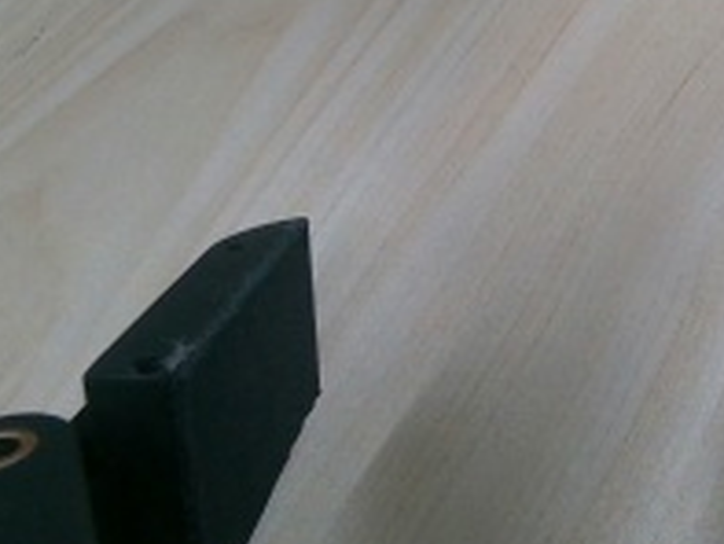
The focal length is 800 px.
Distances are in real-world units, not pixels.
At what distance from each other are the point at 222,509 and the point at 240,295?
0.065 feet

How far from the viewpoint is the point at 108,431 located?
0.073 m

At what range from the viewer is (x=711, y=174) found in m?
0.127

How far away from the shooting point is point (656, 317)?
0.392 ft

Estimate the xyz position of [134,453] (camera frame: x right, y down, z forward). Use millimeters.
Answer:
(-18, 15, 73)

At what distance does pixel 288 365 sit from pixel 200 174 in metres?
0.066

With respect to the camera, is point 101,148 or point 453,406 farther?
point 101,148

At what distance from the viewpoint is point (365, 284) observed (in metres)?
0.133

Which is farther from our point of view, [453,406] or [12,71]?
[12,71]

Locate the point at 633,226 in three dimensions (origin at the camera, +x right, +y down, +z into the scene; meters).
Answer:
(0.045, -0.007, 0.126)

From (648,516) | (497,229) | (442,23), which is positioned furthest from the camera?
(442,23)

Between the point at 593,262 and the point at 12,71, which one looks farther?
the point at 12,71

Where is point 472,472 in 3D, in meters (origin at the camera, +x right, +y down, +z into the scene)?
(0.016, 0.029, 0.117)

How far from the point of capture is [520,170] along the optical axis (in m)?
0.135

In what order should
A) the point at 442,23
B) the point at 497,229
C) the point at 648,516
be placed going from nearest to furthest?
the point at 648,516
the point at 497,229
the point at 442,23

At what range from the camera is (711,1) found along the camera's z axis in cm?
14.1

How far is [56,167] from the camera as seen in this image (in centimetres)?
15.7

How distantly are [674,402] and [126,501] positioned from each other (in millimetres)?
76

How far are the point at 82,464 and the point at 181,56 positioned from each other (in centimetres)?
10.7

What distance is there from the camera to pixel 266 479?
8.9 cm

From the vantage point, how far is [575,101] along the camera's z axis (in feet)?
0.455

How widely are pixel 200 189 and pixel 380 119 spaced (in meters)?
0.034
